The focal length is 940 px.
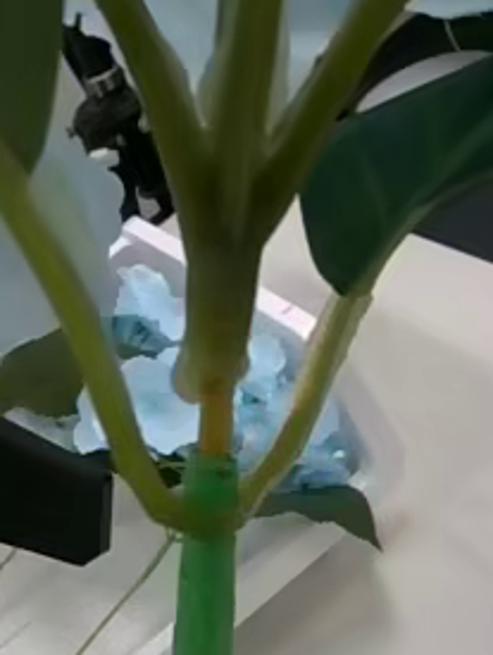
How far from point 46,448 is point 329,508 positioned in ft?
0.999

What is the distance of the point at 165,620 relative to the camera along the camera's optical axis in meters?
0.542

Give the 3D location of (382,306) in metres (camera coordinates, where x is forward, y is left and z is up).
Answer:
(0.700, -0.098, 0.015)

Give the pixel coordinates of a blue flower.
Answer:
[203,401]

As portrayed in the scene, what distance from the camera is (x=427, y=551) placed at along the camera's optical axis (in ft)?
1.708

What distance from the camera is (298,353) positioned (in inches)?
20.00

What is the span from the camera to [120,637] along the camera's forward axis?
0.544 metres

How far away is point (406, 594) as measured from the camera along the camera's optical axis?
19.93 inches

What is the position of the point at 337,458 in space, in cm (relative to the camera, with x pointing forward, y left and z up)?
(50.9, -4.8, -7.1)

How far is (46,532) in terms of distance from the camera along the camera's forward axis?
0.677 ft

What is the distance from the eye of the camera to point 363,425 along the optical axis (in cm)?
51.3

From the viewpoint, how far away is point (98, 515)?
201 mm
